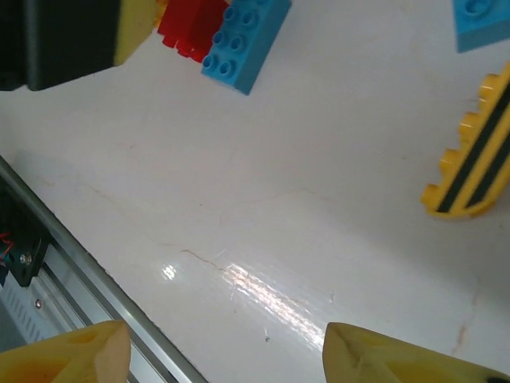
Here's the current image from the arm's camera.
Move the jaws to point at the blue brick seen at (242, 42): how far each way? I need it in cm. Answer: Roughly 1.0 centimeters to the right and 6.9 centimeters up.
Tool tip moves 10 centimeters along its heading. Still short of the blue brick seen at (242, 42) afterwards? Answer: Yes.
